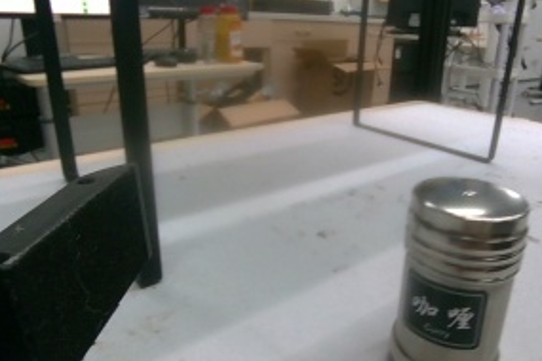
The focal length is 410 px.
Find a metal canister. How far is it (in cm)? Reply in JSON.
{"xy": [466, 217], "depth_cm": 13.3}
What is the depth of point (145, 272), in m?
0.218
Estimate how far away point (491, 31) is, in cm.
280.4
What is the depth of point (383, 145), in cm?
48.6
